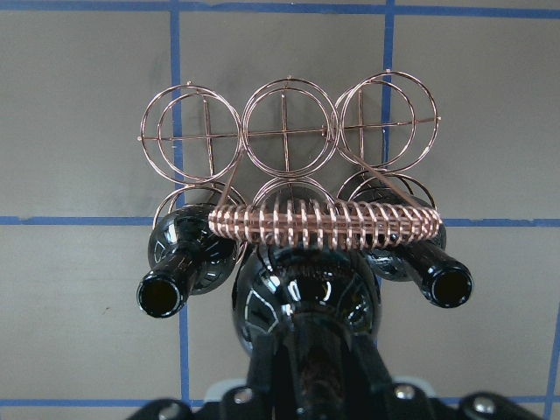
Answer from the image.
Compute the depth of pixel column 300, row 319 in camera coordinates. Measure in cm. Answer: 16.3 centimetres
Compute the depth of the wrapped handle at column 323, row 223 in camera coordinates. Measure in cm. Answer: 15.6 centimetres
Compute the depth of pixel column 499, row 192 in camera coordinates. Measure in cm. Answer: 48.4 centimetres
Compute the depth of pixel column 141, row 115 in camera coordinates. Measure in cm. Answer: 45.8 centimetres
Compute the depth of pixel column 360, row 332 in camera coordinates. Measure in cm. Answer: 18.4 centimetres
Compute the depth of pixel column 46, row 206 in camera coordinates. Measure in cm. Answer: 47.2 centimetres
